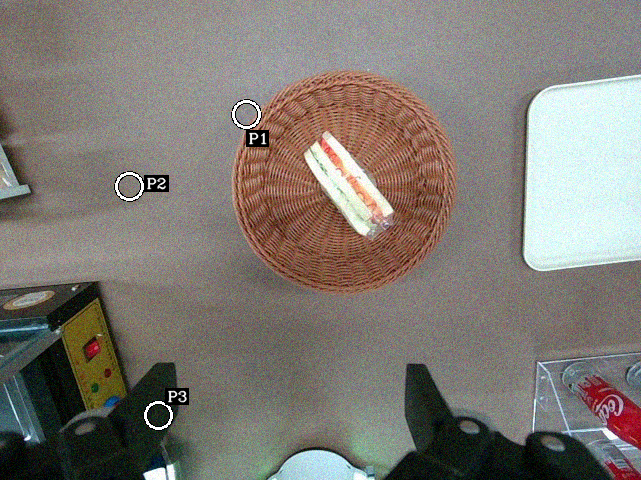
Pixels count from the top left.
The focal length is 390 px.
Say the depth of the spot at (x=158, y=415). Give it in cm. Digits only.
13.3
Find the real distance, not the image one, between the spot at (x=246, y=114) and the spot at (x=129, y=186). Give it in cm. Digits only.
20.2
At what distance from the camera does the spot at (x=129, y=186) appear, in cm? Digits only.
56.1
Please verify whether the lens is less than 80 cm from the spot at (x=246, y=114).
yep
